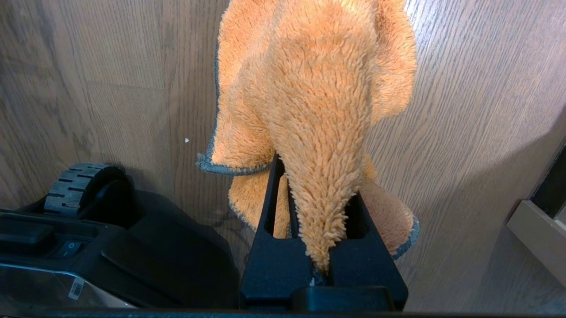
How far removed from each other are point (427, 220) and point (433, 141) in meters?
0.14

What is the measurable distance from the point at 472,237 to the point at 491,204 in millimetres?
66

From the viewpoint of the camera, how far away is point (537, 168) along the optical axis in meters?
0.39

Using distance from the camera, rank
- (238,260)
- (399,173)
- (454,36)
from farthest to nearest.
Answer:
(238,260)
(399,173)
(454,36)

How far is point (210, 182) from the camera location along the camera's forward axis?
47.4cm

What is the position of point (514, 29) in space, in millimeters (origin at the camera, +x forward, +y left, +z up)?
(324, -266, 154)

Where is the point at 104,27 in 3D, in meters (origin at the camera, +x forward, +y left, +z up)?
(0.380, 0.249, 0.184)

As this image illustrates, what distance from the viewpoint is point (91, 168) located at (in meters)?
0.43

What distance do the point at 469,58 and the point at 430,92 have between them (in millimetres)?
57

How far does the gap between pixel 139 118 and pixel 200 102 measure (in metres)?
0.11

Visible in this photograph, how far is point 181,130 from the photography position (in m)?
0.43

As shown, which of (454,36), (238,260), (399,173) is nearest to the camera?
(454,36)

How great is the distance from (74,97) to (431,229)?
0.61m

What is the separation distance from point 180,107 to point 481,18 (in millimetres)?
402

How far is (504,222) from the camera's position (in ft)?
1.44

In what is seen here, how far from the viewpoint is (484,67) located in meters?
0.34

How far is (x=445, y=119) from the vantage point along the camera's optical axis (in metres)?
0.38

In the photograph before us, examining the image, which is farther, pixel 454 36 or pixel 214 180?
pixel 214 180

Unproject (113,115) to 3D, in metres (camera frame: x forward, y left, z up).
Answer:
(0.438, 0.271, 0.071)

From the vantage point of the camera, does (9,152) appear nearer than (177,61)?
No

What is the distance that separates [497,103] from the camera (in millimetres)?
362

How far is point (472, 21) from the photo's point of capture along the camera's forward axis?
1.070 feet
